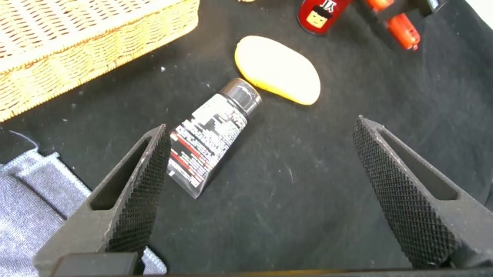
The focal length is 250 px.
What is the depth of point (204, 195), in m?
0.27
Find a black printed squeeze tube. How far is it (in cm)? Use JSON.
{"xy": [209, 142], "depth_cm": 26.2}
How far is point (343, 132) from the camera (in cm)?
34.7
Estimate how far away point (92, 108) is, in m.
0.26
